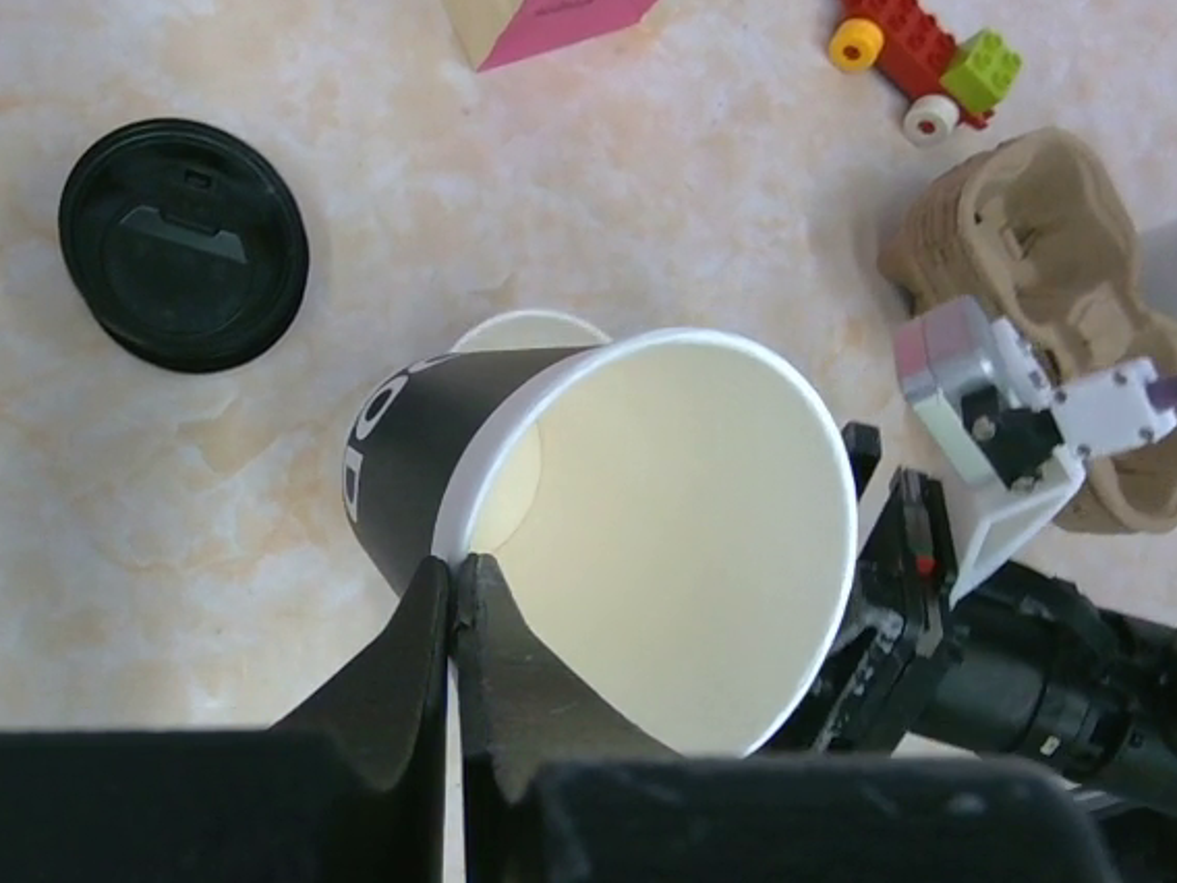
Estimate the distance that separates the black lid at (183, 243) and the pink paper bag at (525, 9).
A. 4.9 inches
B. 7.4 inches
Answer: B. 7.4 inches
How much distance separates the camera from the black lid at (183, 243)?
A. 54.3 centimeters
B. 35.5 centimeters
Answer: B. 35.5 centimeters
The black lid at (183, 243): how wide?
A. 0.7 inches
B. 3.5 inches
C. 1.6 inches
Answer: B. 3.5 inches
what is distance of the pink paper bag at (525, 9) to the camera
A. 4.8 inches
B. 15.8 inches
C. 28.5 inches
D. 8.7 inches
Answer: B. 15.8 inches
